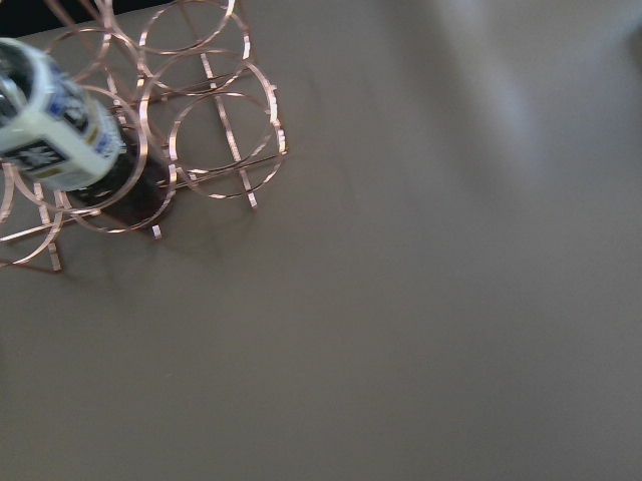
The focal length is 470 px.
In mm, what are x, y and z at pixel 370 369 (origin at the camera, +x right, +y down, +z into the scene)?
(37, 96, 355)

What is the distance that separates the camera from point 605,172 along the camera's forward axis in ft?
1.346

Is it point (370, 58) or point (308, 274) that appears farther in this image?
point (370, 58)

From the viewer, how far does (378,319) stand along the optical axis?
0.363 metres

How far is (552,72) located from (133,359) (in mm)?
430

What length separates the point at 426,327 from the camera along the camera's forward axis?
1.202ft

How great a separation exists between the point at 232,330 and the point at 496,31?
354 mm

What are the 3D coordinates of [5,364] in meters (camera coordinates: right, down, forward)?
(-0.222, 0.085, 0.326)

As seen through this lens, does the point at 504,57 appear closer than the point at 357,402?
No

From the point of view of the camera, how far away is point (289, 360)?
34.9 centimetres

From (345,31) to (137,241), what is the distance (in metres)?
0.250

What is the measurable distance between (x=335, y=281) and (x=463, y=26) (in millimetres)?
264

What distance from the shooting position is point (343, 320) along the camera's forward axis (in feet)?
1.180

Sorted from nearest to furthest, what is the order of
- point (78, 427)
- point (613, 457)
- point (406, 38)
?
point (78, 427), point (613, 457), point (406, 38)

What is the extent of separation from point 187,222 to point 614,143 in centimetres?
37.8

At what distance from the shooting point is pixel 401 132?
1.298 feet

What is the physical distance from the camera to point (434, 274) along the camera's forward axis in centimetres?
37.5

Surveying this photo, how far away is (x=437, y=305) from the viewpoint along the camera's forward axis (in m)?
0.370

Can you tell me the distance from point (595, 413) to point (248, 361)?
0.901 ft

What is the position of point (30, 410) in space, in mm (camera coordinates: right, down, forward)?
(-202, 116, 323)

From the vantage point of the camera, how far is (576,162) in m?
0.409

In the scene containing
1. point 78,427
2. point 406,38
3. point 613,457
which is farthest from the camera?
point 406,38

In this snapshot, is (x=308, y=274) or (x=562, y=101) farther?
(x=562, y=101)
